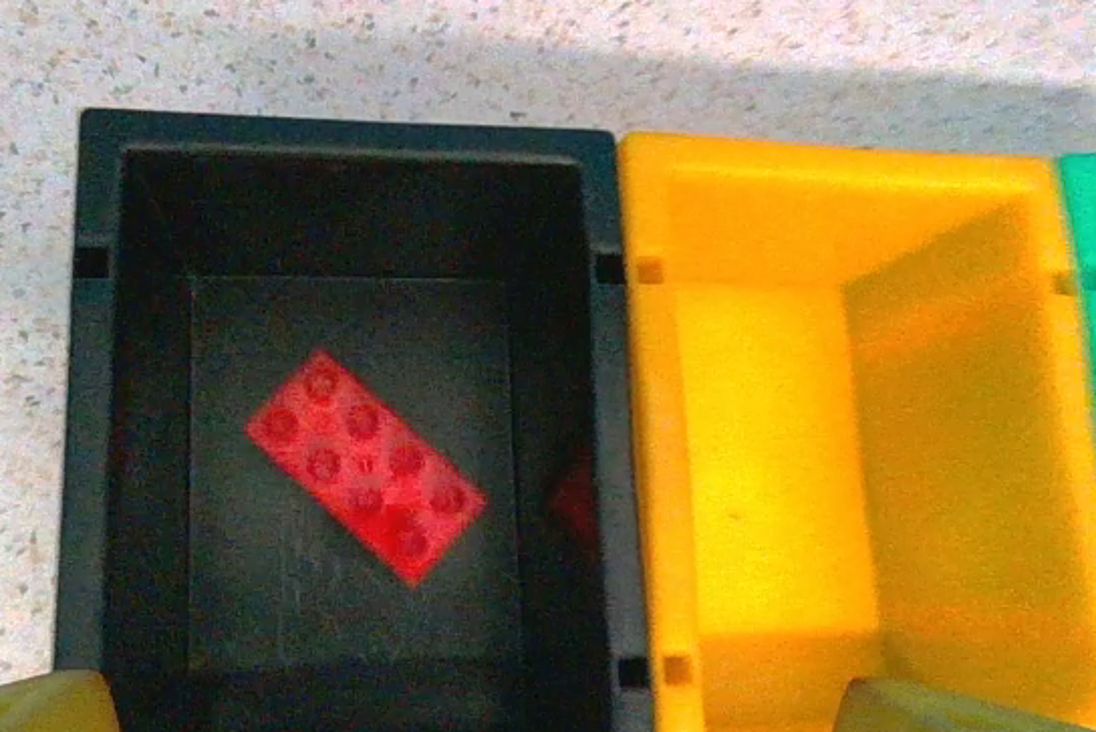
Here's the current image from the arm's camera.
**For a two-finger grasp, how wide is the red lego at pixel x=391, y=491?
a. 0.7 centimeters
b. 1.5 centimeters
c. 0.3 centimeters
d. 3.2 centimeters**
d

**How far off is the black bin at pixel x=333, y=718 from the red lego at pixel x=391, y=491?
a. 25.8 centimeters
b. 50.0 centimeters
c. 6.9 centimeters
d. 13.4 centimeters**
c

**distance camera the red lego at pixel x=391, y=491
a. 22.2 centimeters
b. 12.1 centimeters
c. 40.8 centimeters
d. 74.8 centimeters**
a

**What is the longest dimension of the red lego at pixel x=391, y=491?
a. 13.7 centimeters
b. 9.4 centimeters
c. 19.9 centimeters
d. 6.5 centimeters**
d

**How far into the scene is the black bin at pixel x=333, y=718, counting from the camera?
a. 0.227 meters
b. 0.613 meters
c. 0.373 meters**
a

